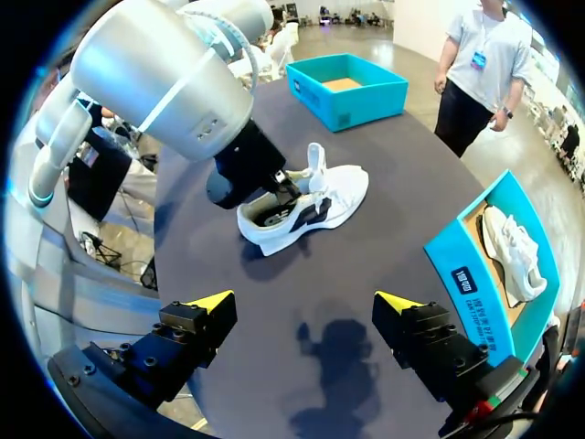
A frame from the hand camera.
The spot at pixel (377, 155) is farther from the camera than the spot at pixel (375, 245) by 10 centimeters.
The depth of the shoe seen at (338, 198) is 37 centimeters.
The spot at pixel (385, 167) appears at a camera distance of 46 centimeters.
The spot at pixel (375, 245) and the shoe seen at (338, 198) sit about 12 centimeters from each other.
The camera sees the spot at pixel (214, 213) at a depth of 47 centimeters.
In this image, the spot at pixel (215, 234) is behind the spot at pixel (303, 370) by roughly 15 centimeters.
